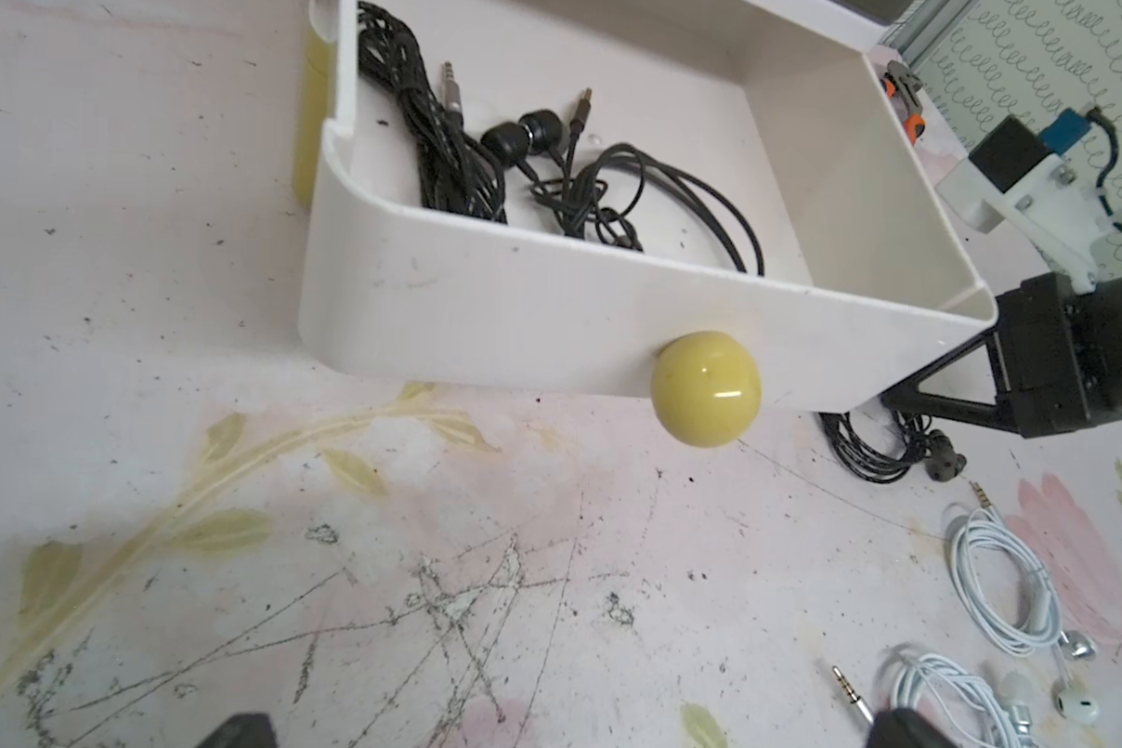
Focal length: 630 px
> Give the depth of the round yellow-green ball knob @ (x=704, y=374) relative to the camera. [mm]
~157 mm
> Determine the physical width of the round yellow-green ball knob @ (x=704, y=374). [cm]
~2.7 cm
